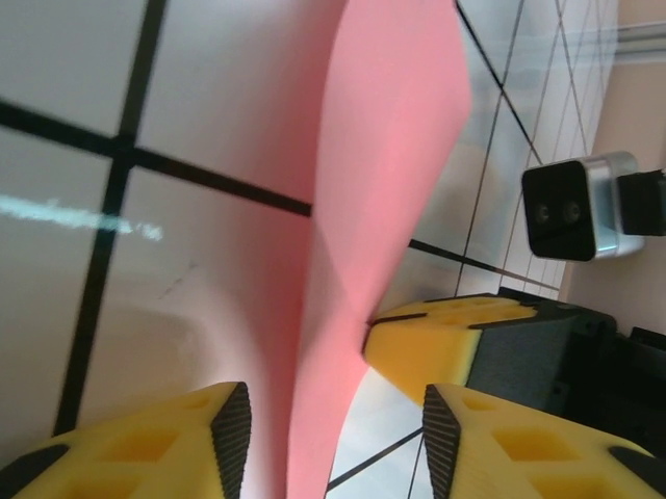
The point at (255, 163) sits 0.10 m from the camera.
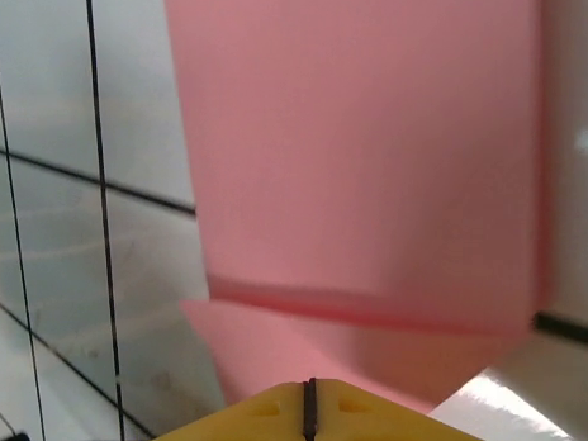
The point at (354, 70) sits 0.11 m from the camera.
